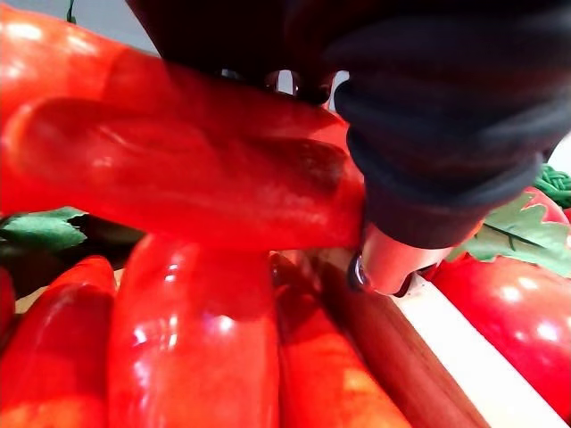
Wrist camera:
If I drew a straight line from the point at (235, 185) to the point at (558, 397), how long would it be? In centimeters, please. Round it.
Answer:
14 centimeters
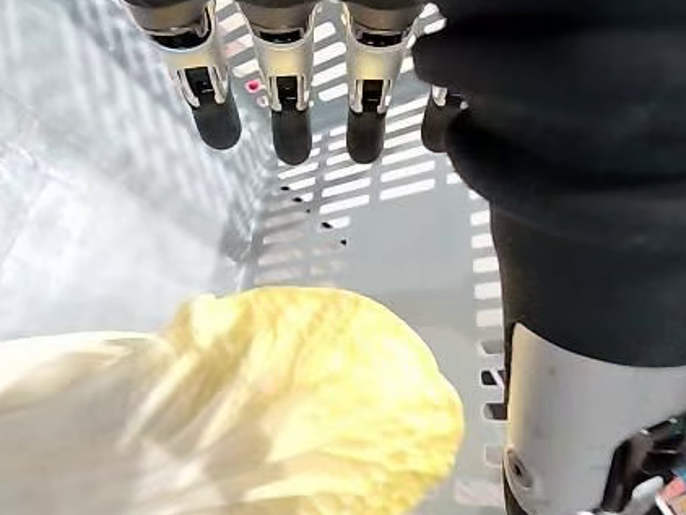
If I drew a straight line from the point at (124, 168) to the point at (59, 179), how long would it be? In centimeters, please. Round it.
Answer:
4 centimeters
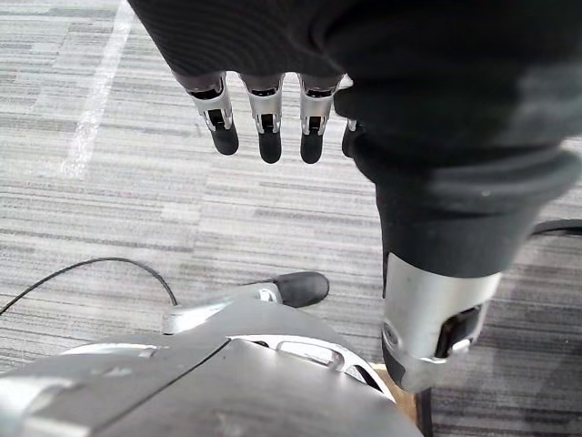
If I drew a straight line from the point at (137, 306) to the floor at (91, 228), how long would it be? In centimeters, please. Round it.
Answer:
20 centimeters
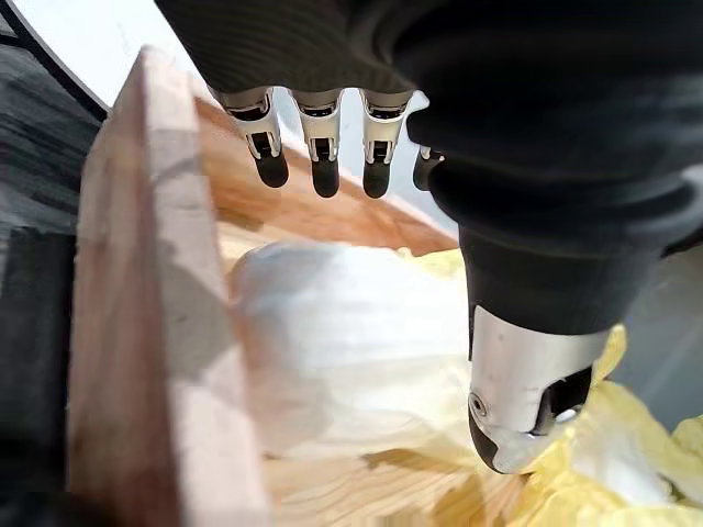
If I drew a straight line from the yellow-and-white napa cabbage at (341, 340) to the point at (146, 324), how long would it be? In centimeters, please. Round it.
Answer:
7 centimeters
